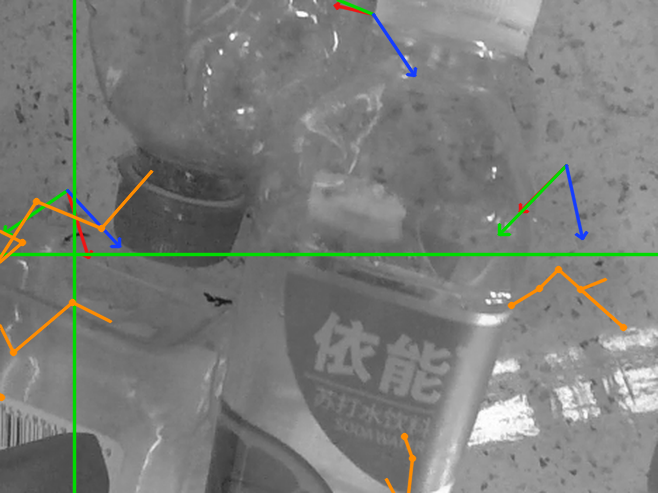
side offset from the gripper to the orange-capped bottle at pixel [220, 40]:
Left by 3 centimetres
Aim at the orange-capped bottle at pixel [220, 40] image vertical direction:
Up
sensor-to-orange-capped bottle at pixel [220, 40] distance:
10 centimetres
